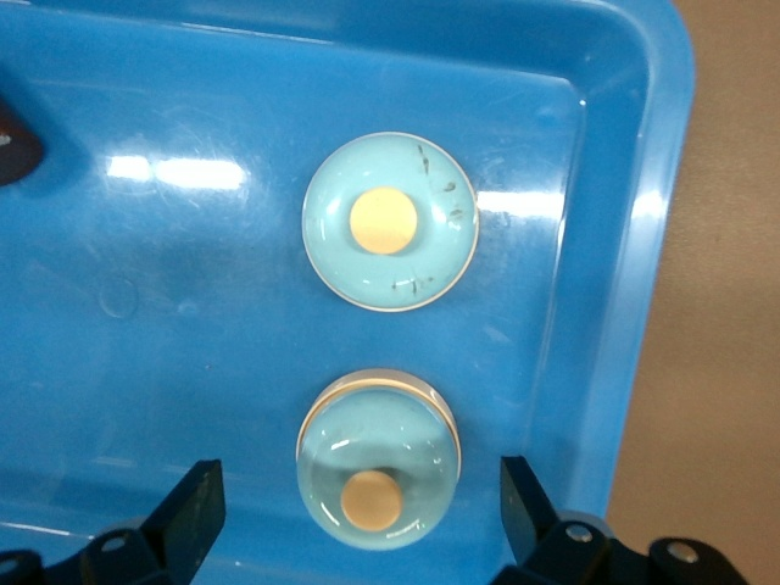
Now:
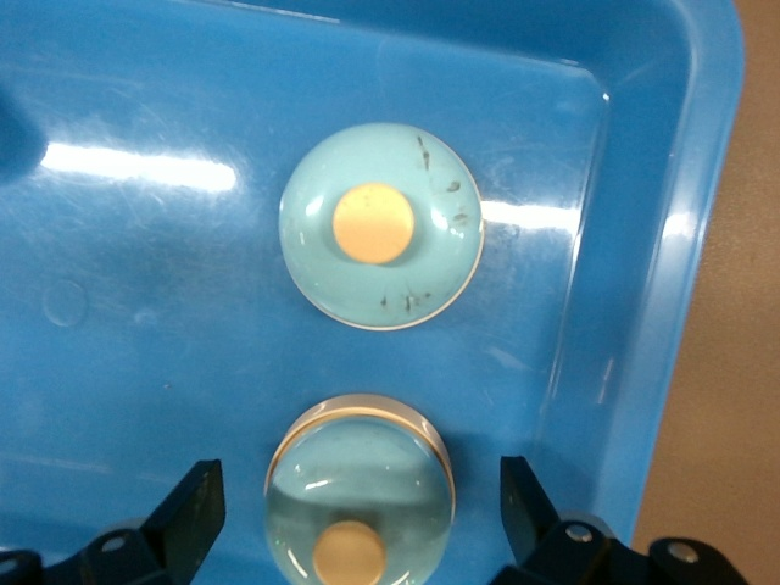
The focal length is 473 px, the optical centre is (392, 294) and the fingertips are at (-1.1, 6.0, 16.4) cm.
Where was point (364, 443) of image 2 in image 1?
[381, 408]
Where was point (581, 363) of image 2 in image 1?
[565, 340]
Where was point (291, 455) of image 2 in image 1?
[318, 420]
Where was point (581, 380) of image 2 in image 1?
[566, 355]
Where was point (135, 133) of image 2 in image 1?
[174, 148]
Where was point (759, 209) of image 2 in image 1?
[722, 195]
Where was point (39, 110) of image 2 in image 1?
[91, 131]
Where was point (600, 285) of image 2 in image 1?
[580, 268]
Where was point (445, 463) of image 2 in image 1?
[451, 424]
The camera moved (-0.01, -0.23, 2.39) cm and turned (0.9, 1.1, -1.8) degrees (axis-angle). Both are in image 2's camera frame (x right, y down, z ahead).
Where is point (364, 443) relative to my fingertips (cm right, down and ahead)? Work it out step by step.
In image 1: (381, 408)
Lens distortion: small
Corrected for the turn = (381, 408) rotated by (-0.9, -1.1, 1.8) degrees = (368, 415)
Shift in y = 415 - 443 = -28 px
Pixels from centre = 415 - 294 = 121 px
Depth = (focal length · move down - pixels from centre · move ahead) / shift = (473 · (-0.23) - 121 · 2.39) / (-28) = (-108.79 - 289.19) / (-28) = -397.98 / (-28) = 14.2 cm
Right of the camera = (x - centre x) · depth / focal length = (364 - 392) · 14.2 / 473 = -0.8 cm
Down from the camera = (y - centre y) · depth / focal length = (443 - 294) · 14.2 / 473 = 4.5 cm
Offset = (right, down, depth) - fingertips = (-0.8, 4.5, 14.2) - (-1.1, 6.0, 16.4) = (0.3, -1.5, -2.2) cm
If I closed now, would that point be between the fingertips? maybe
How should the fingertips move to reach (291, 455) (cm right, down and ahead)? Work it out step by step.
In image 1: (318, 420)
Lens distortion: small
Corrected for the turn = (318, 420) rotated by (-0.9, -1.1, 1.8) degrees = (304, 426)
Shift in y = 426 - 455 = -29 px
Pixels from centre = 426 - 294 = 132 px
Depth = (focal length · move down - pixels from centre · move ahead) / shift = (473 · (-0.23) - 132 · 2.39) / (-29) = (-108.79 - 315.48) / (-29) = -424.27 / (-29) = 14.6 cm
Right of the camera = (x - centre x) · depth / focal length = (291 - 392) · 14.6 / 473 = -3.1 cm
Down from the camera = (y - centre y) · depth / focal length = (455 - 294) · 14.6 / 473 = 5.0 cm
Offset = (right, down, depth) - fingertips = (-3.1, 5.0, 14.6) - (-1.1, 6.0, 16.4) = (-2.0, -1.0, -1.8) cm
If I closed now, would that point be between the fingertips? maybe
